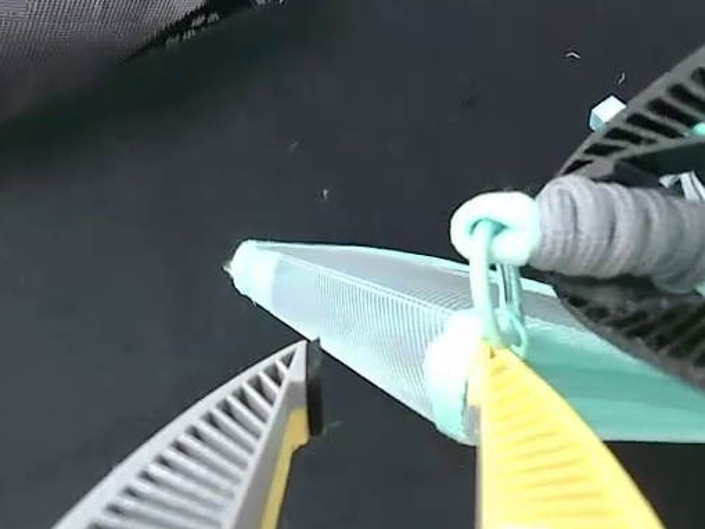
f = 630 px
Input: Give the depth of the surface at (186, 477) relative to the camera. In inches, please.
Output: 4 inches.
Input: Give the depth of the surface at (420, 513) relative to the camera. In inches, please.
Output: 12 inches.
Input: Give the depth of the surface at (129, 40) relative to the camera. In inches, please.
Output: 24 inches.
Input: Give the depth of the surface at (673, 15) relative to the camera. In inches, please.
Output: 16 inches.
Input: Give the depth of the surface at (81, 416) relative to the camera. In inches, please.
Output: 14 inches.
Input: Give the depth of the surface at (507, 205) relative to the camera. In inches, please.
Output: 4 inches.
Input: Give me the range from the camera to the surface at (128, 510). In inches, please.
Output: 3 inches.
